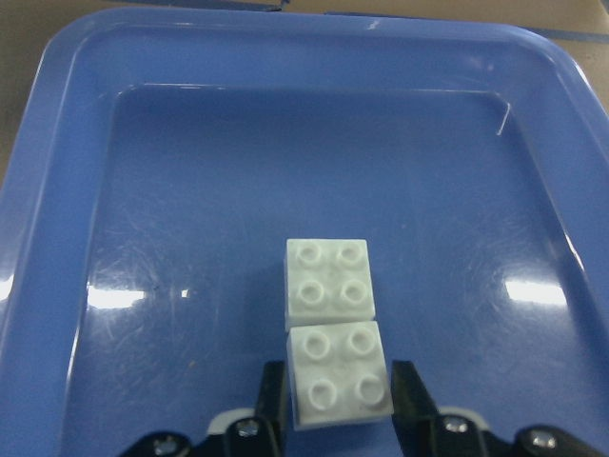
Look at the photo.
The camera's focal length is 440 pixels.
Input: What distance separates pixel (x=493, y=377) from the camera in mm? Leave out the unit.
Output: 174
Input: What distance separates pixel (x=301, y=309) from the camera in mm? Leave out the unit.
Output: 159
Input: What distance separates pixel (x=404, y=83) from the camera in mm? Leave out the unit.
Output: 251
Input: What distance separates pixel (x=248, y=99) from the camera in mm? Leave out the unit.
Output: 236
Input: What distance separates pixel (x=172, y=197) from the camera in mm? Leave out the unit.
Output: 200
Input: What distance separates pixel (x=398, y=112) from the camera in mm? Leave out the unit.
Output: 243
